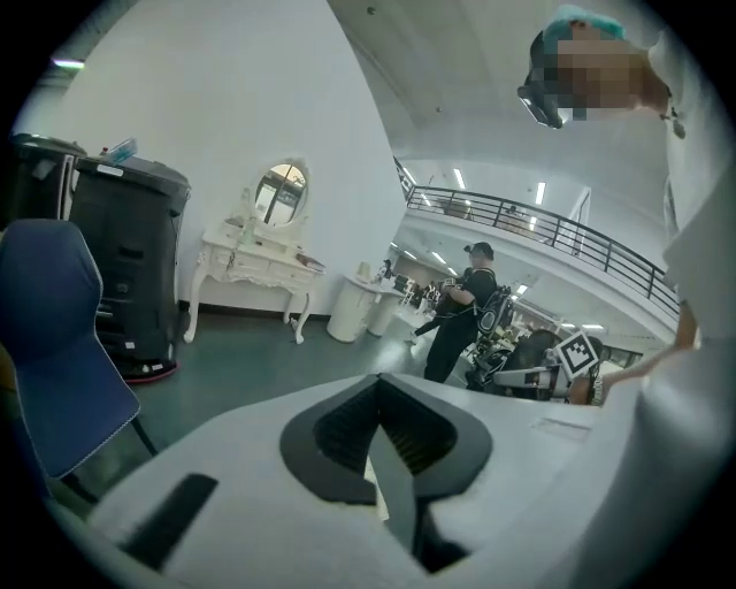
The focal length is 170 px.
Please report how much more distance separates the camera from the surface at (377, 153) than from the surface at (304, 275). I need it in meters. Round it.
About 0.4 metres.
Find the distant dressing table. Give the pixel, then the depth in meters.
(255, 266), 1.1 metres
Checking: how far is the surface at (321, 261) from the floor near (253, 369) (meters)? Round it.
About 1.3 metres.
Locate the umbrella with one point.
I can't spot any umbrella.
